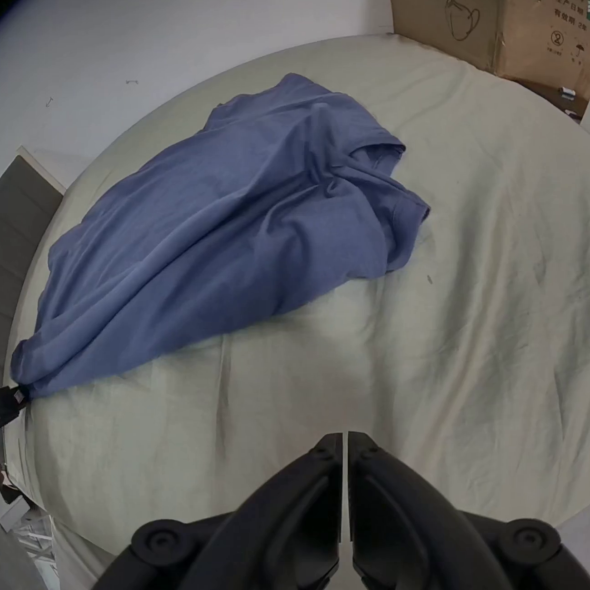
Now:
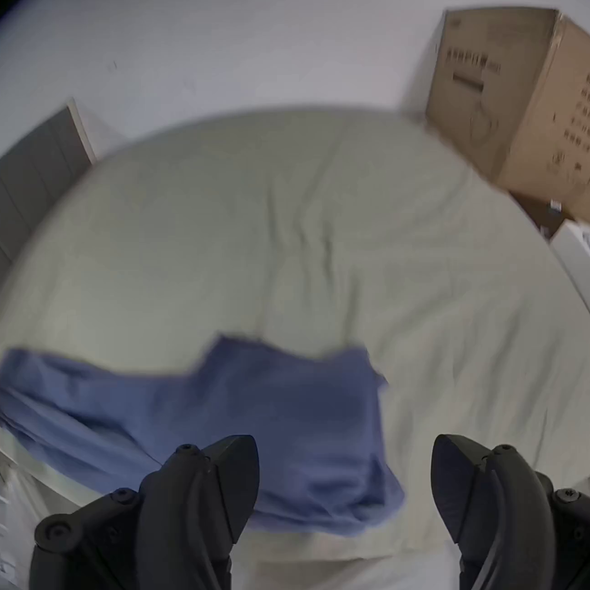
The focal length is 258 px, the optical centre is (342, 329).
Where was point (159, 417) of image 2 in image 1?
moved
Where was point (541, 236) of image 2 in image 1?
[568, 116]
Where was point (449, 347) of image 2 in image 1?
[522, 243]
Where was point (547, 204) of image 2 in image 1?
[559, 90]
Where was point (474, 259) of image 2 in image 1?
[509, 139]
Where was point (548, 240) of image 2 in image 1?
[577, 119]
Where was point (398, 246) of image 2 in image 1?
[410, 135]
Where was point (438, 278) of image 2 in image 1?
[475, 162]
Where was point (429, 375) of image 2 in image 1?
[507, 287]
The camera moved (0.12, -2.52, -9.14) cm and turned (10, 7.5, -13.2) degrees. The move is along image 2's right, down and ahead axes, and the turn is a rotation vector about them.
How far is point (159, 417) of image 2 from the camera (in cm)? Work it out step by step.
Match in image 1: it moved, so can't triangulate
Estimated depth ~ 19.1 cm
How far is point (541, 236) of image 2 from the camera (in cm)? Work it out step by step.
Match in image 1: (568, 116)
Lens distortion: too large to triangulate
Estimated depth ~ 41.3 cm
